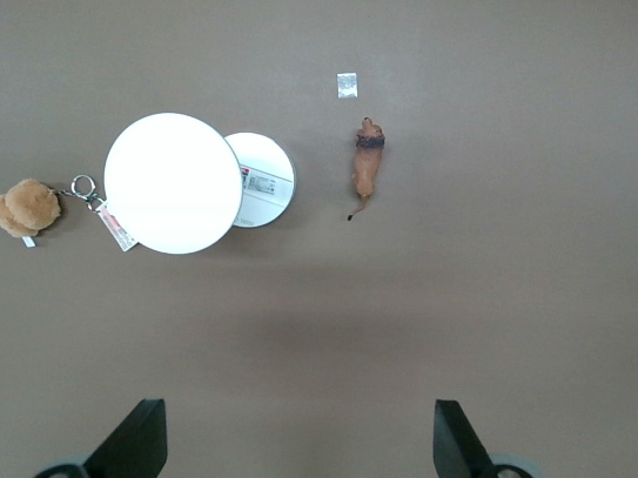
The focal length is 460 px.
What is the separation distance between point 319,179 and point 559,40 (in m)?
0.347

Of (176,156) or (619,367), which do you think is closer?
(176,156)

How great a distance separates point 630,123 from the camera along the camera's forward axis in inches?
22.43

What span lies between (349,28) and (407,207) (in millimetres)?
235

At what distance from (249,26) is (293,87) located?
0.297 ft

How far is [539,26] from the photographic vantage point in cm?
55.3

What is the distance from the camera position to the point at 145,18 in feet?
1.860

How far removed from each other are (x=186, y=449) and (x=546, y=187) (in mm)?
625

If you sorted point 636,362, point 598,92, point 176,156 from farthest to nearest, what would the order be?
point 636,362 → point 598,92 → point 176,156

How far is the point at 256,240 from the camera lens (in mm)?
611

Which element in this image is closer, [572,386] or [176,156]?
[176,156]

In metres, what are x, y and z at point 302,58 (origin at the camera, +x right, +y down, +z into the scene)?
(-0.020, -0.227, 0.569)

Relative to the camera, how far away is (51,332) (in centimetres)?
64.2

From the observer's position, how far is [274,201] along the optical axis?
57.7 centimetres

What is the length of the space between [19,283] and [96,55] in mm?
325

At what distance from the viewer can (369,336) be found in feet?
2.061

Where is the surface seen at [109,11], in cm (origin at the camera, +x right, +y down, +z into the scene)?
(-25.9, -28.3, 56.7)

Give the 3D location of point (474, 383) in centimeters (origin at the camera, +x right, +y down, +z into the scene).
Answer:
(21.9, 20.4, 63.5)

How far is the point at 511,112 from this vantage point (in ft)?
1.877

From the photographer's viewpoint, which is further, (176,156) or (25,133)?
(25,133)

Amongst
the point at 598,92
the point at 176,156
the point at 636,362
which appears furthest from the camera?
the point at 636,362

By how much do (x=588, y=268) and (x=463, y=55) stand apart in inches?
12.90

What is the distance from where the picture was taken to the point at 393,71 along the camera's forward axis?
56.8 cm
